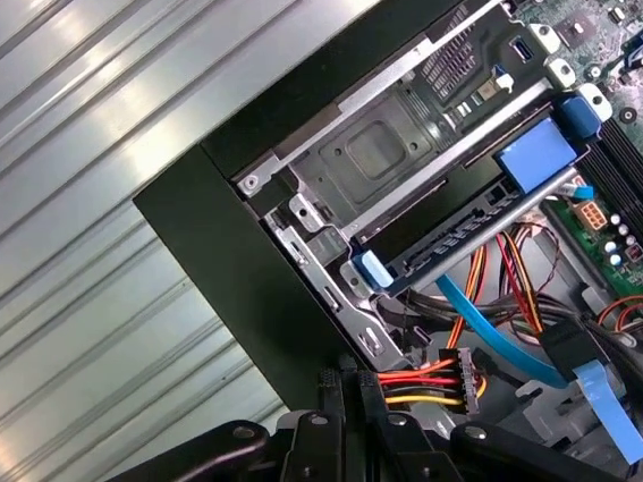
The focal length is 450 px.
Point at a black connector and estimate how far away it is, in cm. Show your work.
Location: (568, 345)
Endpoints: (553, 361), (591, 336)
Apparent size = sqrt((591 - 553)**2 + (361 - 336)**2) = 45 px
Actual size ~ 1.4 cm
Distance from the camera = focal length * actual size / apparent size = 450 * 1.4 / 45 = 14.0 cm
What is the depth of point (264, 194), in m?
0.181
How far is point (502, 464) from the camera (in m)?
0.092
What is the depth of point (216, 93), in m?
0.354
